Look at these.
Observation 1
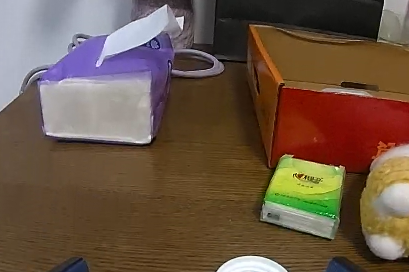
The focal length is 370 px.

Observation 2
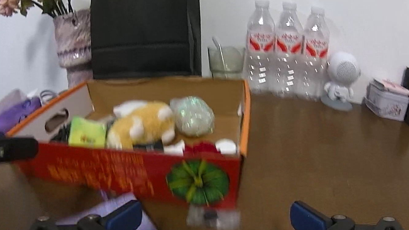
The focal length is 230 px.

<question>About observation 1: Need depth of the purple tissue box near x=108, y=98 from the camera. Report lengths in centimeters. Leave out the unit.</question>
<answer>29.2</answer>
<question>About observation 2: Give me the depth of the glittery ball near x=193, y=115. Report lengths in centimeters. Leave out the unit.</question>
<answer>32.2</answer>
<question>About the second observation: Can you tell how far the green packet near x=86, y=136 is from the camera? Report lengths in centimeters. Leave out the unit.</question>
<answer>24.5</answer>
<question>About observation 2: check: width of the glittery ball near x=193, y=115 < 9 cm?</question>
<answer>Yes.</answer>
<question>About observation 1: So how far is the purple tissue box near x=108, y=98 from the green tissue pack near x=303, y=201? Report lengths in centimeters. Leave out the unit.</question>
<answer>17.2</answer>
